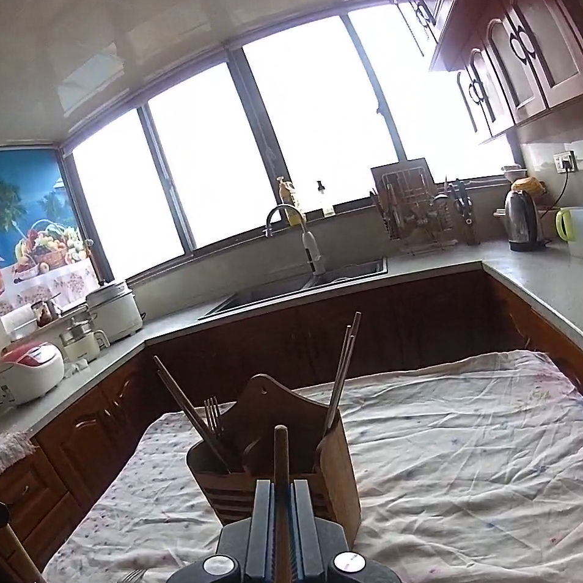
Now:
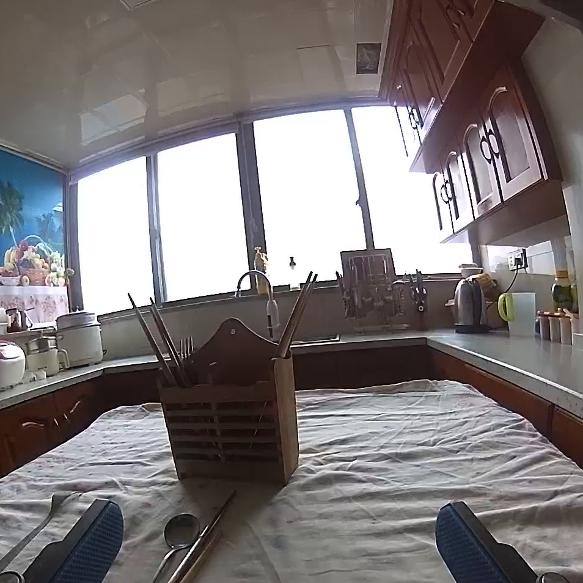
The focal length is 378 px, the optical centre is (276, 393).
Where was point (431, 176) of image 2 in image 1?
[454, 74]
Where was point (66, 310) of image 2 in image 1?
[94, 283]
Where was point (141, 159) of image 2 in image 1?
[132, 111]
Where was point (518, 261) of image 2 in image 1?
[567, 165]
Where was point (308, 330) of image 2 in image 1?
[350, 256]
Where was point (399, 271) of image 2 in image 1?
[437, 179]
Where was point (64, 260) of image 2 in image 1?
[80, 233]
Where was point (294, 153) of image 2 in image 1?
[297, 70]
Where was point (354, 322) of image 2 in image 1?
[399, 243]
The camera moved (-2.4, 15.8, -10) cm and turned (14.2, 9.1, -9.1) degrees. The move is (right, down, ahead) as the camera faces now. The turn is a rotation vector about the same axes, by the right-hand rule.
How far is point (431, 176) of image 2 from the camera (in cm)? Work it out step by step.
Match in image 1: (454, 74)
Lens distortion: too large to triangulate
Depth ≈ 172.1 cm
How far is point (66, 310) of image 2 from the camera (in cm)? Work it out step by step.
Match in image 1: (94, 283)
Lens distortion: too large to triangulate
Depth ≈ 227.9 cm
